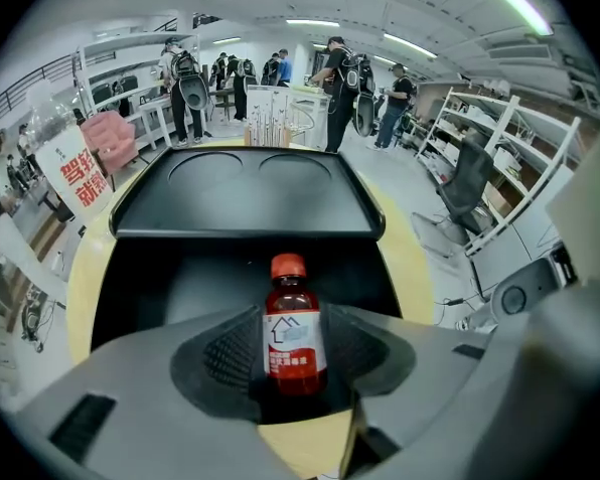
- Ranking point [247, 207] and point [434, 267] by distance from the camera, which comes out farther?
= point [434, 267]
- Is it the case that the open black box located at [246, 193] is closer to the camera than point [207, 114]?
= yes
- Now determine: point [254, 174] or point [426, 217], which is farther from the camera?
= point [426, 217]
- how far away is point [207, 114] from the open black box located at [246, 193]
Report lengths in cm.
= 395
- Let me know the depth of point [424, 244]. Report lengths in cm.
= 127
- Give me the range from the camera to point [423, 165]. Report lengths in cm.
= 279
